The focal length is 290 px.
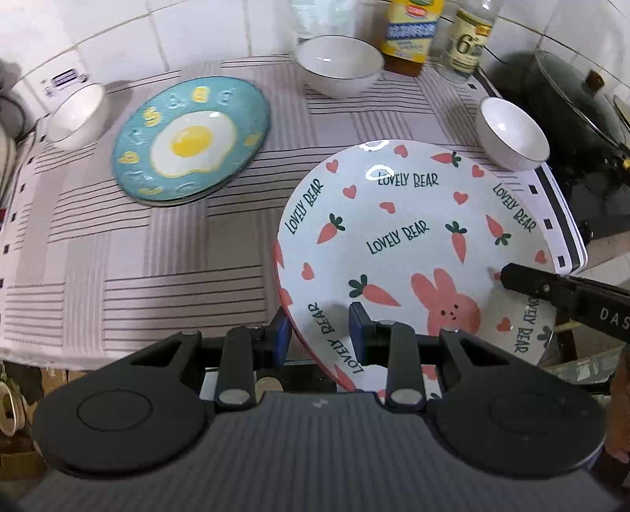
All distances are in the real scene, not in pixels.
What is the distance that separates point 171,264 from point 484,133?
39.8cm

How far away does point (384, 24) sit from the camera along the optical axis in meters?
0.388

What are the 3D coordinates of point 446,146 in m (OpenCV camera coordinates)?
(0.172, -0.130, 0.352)

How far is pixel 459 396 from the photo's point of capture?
0.056 meters

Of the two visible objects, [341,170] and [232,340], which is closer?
[232,340]

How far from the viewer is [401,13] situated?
0.312m

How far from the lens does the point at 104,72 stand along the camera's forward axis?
13.83 inches

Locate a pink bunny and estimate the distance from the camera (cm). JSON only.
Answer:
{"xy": [451, 311], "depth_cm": 17.8}

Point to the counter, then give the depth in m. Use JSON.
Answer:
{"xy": [165, 252], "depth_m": 0.276}

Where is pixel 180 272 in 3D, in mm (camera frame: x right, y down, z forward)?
(-135, 28, 269)

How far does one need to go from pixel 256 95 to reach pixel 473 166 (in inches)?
9.93

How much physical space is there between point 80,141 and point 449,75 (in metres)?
0.596

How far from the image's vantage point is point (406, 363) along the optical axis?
7.5cm

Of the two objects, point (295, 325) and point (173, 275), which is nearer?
point (295, 325)

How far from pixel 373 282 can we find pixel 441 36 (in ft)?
1.625

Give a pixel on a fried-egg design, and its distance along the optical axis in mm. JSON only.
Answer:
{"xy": [193, 138], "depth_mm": 320}

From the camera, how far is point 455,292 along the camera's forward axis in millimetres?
185

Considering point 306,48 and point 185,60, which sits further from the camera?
point 185,60

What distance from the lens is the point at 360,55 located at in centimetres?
35.7

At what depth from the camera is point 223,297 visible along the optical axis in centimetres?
26.2
